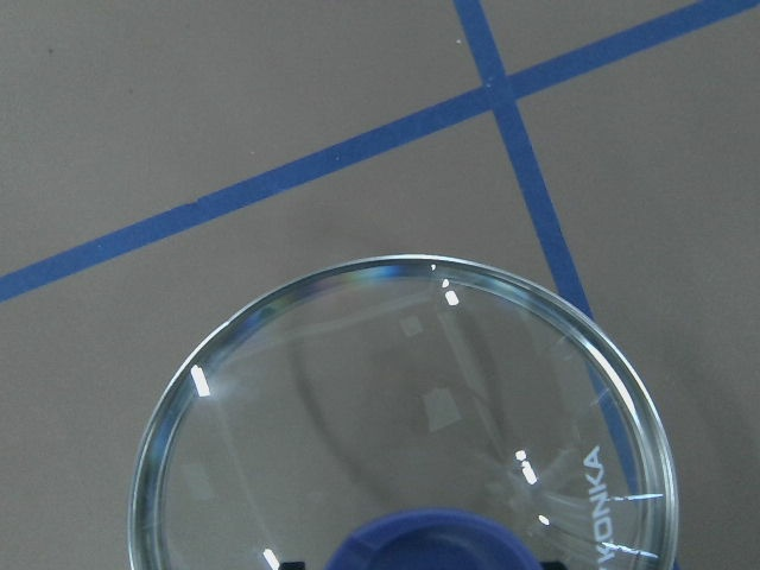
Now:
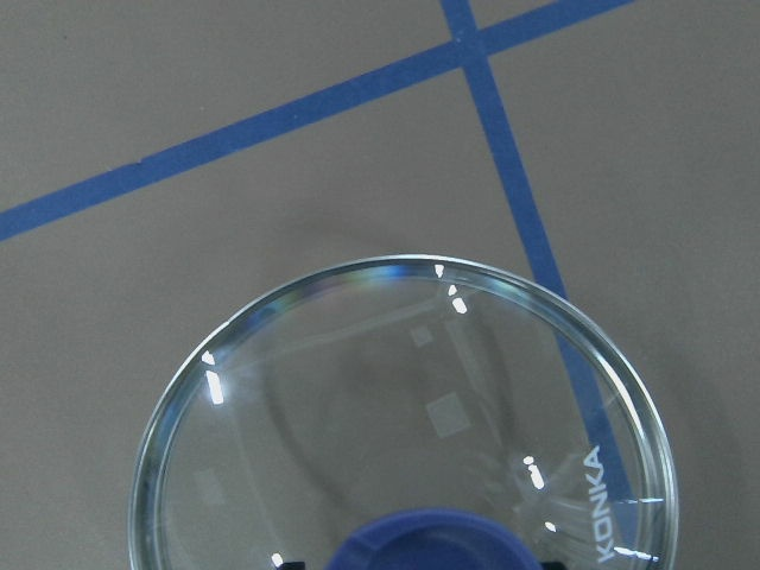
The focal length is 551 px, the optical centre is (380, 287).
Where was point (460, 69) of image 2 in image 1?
[490, 112]
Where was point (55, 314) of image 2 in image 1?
[117, 341]
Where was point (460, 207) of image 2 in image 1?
[491, 239]
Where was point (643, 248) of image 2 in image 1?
[668, 277]
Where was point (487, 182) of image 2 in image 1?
[517, 216]
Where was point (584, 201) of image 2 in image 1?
[611, 233]
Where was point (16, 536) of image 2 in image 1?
[77, 548]
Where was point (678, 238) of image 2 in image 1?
[703, 267]
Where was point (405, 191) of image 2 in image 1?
[439, 226]
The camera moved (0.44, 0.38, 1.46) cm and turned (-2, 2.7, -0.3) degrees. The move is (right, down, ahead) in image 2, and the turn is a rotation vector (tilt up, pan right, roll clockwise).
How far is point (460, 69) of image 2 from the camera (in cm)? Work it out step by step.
In image 1: (490, 112)
Lens distortion: small
Without the rotation = (490, 112) rotated by (2, -2.7, 0.3) degrees = (465, 93)
Disparity in y = 93 − 69 = 24 px
Pixels from centre = 93 − 287 = -194 px
Depth = (focal length × move down − pixels from centre × move ahead) ÷ disparity = (551 × 0.38 − (-194) × 1.46) ÷ 24 = (209.38 − (-283.24)) ÷ 24 = 492.62 ÷ 24 = 20.5 cm
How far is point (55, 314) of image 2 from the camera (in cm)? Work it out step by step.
In image 1: (117, 341)
Lens distortion: small
Without the rotation = (117, 341) rotated by (2, -2.7, 0.3) degrees = (85, 321)
Disparity in x = 85 − 55 = 30 px
Pixels from centre = 85 − 380 = -295 px
Depth = (focal length × move right − pixels from centre × move ahead) ÷ disparity = (551 × 0.44 − (-295) × 1.46) ÷ 30 = (242.44 − (-430.7)) ÷ 30 = 673.14 ÷ 30 = 22.4 cm
